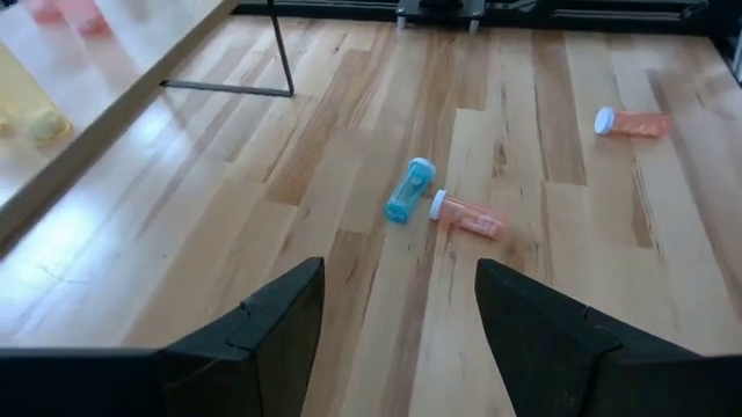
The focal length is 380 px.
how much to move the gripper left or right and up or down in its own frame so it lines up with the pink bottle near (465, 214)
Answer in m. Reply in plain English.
Go 0.068 m to the right and 0.057 m down.
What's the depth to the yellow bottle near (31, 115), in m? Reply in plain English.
Looks like 0.201 m.
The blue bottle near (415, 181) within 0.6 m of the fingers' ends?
Yes
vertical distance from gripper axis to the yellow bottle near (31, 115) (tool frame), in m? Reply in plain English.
Looks like 0.036 m up.
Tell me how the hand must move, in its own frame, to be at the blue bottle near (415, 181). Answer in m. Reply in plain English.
Using the gripper's own axes, the move from the fingertips to the blue bottle near (415, 181) is 0.028 m to the right, 0.038 m down and 0.243 m forward.
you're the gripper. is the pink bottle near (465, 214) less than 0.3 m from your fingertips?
Yes
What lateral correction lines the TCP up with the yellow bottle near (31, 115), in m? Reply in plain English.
It's 0.195 m to the left.
